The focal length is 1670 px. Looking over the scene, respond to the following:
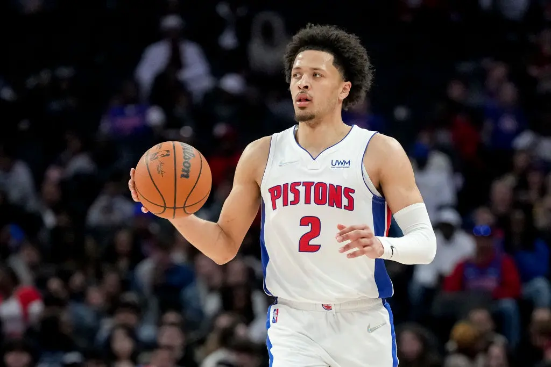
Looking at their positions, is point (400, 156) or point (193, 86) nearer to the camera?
point (400, 156)

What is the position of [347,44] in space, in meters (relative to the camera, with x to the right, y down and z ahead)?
(0.45, -0.87, 10.37)

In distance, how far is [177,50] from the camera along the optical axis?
2597 cm

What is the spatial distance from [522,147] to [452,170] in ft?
3.45

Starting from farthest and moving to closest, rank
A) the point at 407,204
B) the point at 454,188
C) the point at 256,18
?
the point at 256,18 > the point at 454,188 > the point at 407,204

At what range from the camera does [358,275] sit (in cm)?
952

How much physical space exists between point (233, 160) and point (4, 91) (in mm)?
5809

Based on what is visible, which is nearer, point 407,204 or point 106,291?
point 407,204

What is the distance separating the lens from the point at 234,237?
10258 millimetres

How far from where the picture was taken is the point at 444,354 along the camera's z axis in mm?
17141

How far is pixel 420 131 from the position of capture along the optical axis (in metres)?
23.1

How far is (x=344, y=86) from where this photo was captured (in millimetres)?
10391

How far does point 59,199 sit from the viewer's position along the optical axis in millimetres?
22656

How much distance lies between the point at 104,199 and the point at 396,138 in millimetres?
4157

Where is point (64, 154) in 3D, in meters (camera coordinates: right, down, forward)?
(-3.05, -0.42, 24.06)

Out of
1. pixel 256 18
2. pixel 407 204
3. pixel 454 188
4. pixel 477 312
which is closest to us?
pixel 407 204

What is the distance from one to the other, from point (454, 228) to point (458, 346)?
392 cm

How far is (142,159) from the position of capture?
957 centimetres

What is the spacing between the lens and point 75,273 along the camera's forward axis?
65.7 feet

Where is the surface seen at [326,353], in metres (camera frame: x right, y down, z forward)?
(0.29, 0.95, 9.27)

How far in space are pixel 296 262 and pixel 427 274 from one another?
10016 millimetres

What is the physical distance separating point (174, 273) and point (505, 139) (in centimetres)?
633
